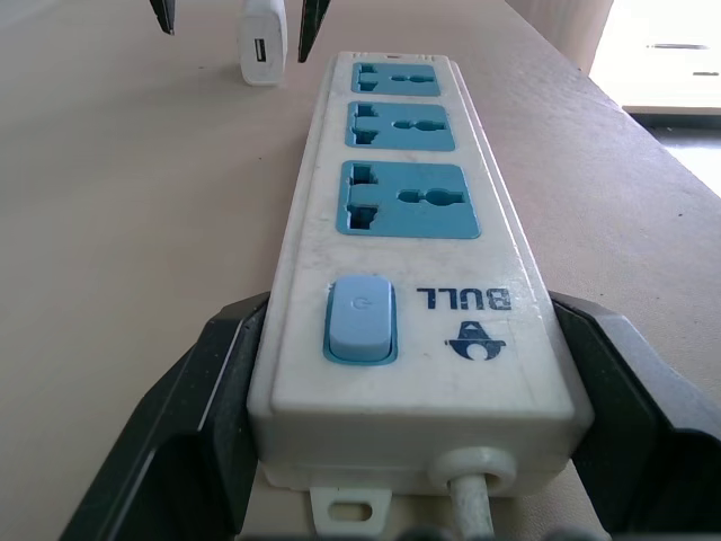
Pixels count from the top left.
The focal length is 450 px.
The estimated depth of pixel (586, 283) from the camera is 0.132 m.
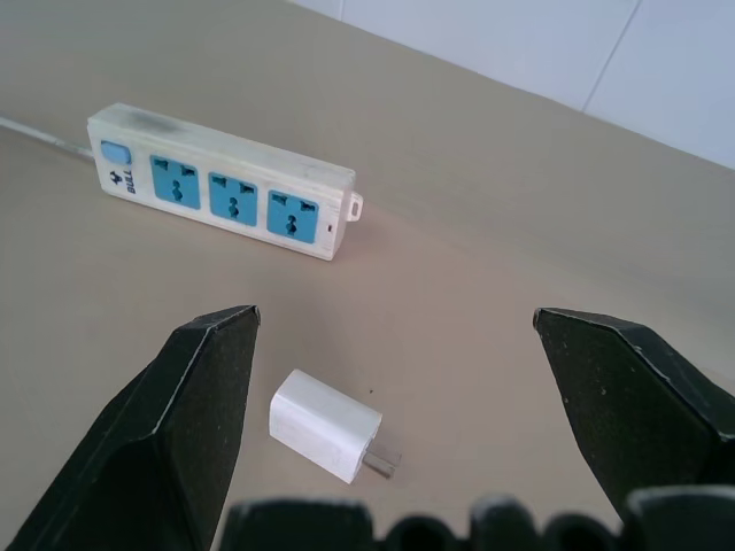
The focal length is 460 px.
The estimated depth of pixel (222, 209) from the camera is 0.312 m.
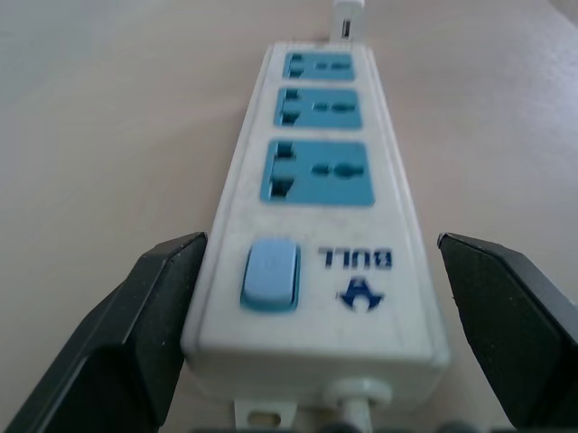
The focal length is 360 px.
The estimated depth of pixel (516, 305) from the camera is 0.069 m.
